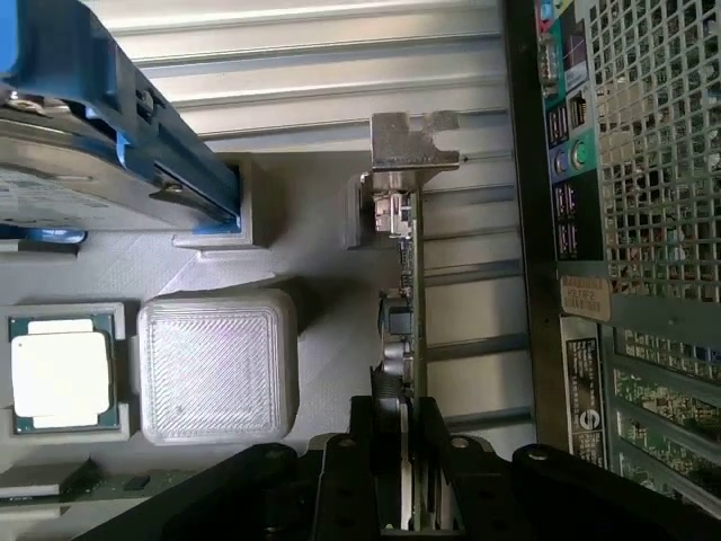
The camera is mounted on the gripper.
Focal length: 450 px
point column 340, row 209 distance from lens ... 0.224 metres
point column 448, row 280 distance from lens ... 0.233 metres
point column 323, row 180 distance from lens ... 0.224 metres
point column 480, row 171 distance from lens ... 0.233 metres
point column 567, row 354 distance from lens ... 0.216 metres
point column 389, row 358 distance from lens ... 0.148 metres
